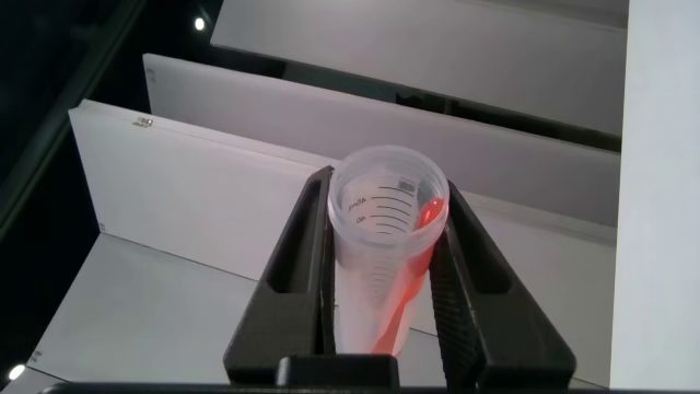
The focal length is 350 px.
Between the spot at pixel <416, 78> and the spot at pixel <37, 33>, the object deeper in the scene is the spot at pixel <37, 33>.
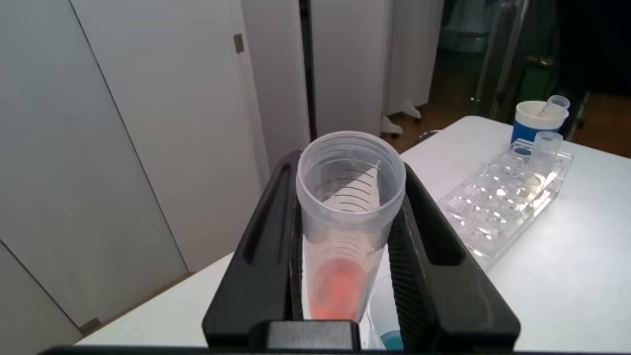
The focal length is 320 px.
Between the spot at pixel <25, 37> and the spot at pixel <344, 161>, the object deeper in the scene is the spot at pixel <25, 37>.
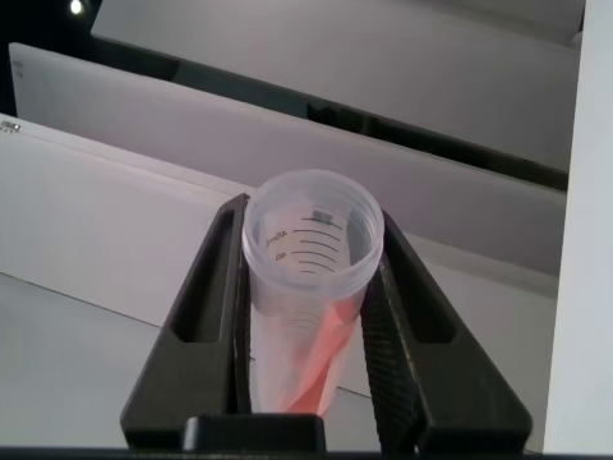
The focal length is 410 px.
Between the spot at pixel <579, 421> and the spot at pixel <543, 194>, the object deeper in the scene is the spot at pixel <543, 194>.
